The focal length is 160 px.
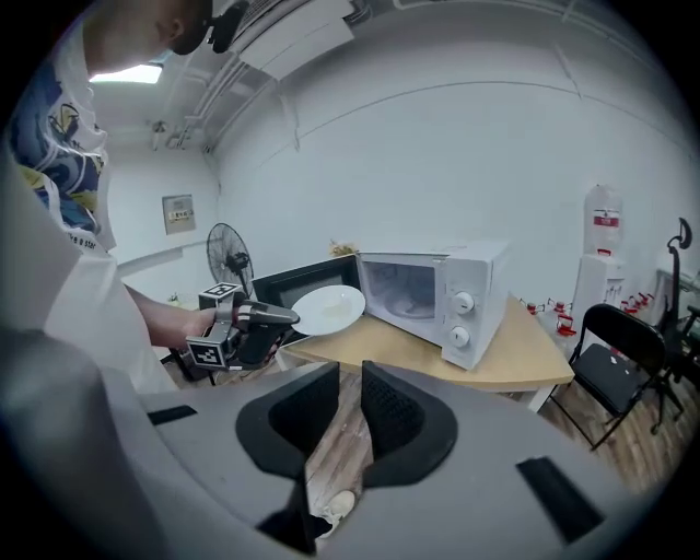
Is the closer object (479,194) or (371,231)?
(479,194)

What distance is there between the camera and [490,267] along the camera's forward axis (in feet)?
0.755

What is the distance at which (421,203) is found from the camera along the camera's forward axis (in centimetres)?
98.5

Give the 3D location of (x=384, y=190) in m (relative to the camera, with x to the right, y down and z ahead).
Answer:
(0.232, -0.618, 1.068)

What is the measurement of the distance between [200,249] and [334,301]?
264.0 centimetres

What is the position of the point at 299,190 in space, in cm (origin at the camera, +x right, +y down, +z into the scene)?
(-48.0, -81.2, 138.2)

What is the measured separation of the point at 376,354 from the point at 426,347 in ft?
0.449

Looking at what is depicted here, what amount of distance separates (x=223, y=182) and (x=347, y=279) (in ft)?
8.929

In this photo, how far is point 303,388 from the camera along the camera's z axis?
71 millimetres

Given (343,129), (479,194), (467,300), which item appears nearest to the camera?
(467,300)

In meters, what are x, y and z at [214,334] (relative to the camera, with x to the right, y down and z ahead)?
(-0.205, 0.083, 0.201)

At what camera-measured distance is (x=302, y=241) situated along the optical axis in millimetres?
1526

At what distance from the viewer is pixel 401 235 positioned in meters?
1.108

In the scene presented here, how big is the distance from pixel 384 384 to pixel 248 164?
2.445m

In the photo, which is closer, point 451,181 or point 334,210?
point 451,181

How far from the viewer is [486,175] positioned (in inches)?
29.55

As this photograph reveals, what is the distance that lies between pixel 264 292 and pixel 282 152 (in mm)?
1634

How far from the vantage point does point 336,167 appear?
3.832ft

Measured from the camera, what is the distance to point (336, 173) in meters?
1.183

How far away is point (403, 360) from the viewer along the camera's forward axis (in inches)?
15.22

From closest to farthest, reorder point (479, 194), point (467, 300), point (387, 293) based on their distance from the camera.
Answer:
1. point (467, 300)
2. point (387, 293)
3. point (479, 194)

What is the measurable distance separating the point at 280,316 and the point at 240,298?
0.093 m

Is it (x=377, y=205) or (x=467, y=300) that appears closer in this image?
(x=467, y=300)
